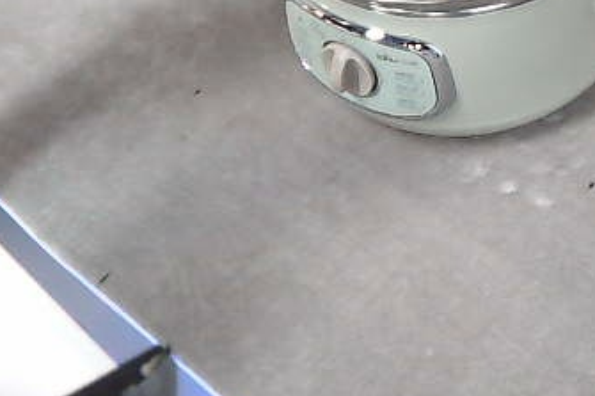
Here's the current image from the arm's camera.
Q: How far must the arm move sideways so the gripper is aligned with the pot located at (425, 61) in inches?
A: 0.5 inches to the right
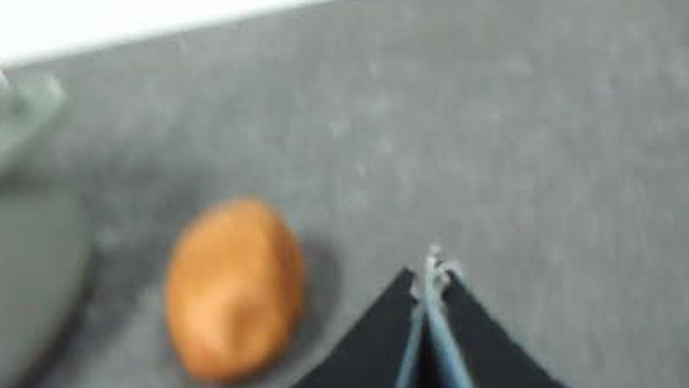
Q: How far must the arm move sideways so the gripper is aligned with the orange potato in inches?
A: 3.3 inches to the left
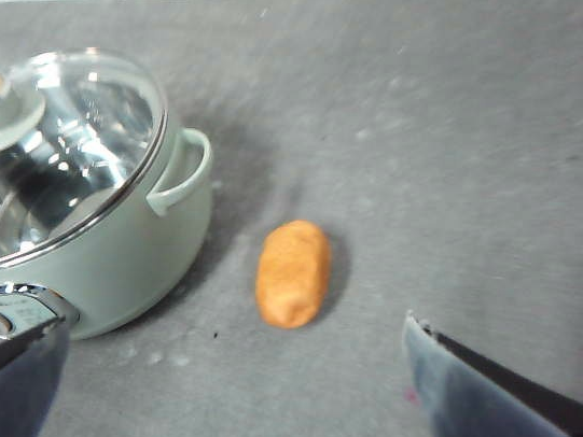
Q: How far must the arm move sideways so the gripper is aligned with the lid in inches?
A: 7.7 inches to the left
